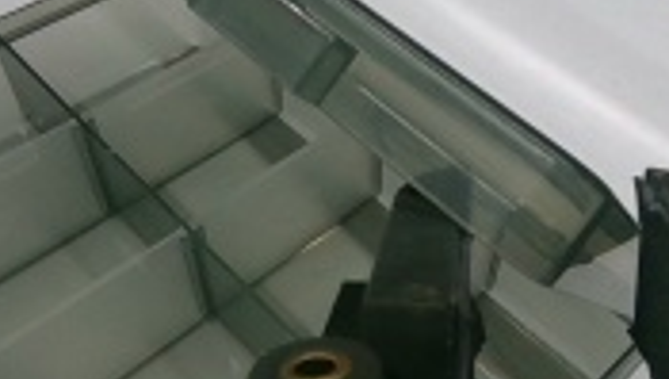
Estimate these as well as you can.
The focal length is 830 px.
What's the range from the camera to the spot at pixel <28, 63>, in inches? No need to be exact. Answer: approx. 11in
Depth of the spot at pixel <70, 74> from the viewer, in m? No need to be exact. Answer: approx. 0.28m
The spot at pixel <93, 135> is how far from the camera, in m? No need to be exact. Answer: approx. 0.23m
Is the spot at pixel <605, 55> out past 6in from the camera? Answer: yes
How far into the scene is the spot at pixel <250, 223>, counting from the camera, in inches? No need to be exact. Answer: approx. 9in
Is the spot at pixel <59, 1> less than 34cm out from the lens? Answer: yes
